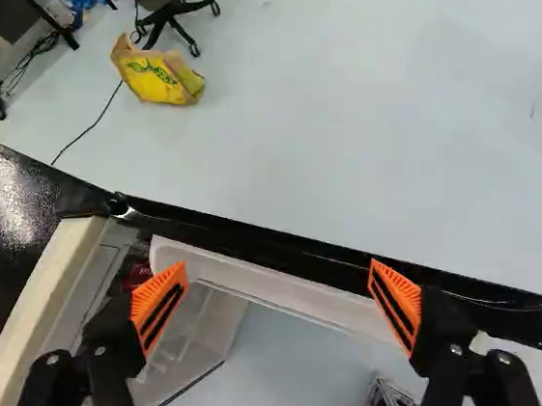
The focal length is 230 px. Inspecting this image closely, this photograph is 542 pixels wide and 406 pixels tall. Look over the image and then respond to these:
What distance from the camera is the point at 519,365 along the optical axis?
0.286ft

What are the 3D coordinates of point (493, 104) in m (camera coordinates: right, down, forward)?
(1.000, -0.443, 1.022)

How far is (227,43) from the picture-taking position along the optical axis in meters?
1.587

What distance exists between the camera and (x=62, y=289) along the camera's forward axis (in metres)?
0.281

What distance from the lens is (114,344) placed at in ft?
0.348

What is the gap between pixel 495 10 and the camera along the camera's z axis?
1.184 meters

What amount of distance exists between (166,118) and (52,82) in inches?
54.10

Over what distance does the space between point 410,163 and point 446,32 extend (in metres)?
0.799

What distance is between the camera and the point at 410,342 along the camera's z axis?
0.120m

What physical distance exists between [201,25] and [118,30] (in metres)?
0.815

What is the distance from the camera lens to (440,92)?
110.4cm

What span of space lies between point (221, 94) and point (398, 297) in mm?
1531

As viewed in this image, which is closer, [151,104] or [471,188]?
[471,188]

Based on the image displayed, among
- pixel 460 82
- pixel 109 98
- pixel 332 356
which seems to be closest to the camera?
pixel 332 356

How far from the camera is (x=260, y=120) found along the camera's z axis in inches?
51.41

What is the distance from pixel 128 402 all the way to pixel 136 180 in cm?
150.7

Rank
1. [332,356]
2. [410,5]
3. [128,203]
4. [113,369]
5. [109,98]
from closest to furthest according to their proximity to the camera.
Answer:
[113,369]
[128,203]
[332,356]
[410,5]
[109,98]

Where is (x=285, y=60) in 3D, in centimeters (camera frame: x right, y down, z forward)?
(8.7, -84.1, 141.0)

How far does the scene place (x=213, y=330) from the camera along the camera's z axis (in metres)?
0.896

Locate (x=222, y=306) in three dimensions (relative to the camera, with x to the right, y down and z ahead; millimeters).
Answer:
(-195, 421, 920)

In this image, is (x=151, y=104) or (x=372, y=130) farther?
(x=151, y=104)

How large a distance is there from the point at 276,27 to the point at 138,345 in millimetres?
1843

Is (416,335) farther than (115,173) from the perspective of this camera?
No
